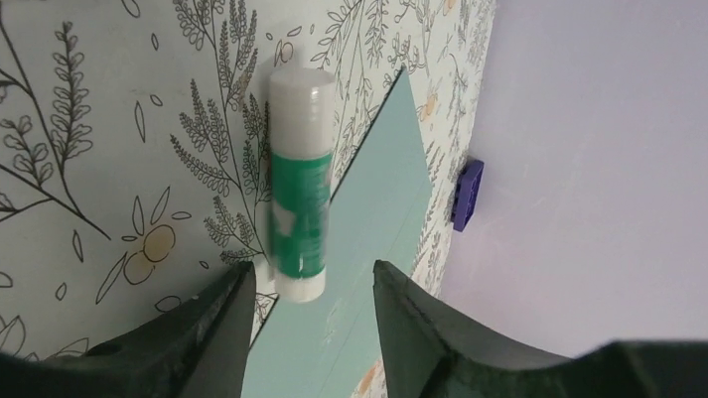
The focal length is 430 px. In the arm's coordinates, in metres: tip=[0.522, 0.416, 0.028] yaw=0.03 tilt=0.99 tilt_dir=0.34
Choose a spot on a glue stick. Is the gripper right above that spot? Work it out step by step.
Glue stick: pixel (300, 85)
Where the gripper would land: (298, 261)
Offset right in the picture ≈ 0.003 m
Offset up in the picture ≈ 0.062 m
Picture right, in the arm's axes = (cos(yaw), sin(yaw)) = (cos(0.03), sin(0.03)) = (1.000, 0.030)
Picture up, in the arm's axes = (-sin(yaw), cos(yaw)) = (-0.030, 1.000)
Move = offset right × picture right + offset up × picture up = 0.003 × (1.000, 0.030) + 0.062 × (-0.030, 1.000) = (0.001, 0.062) m
Target = tip + move = (0.522, 0.416) + (0.001, 0.062) = (0.523, 0.478) m
Length of the move = √(0.001² + 0.062²) = 0.062 m
Lined up (within 0.02 m)? 0.062 ≥ 0.02, so no
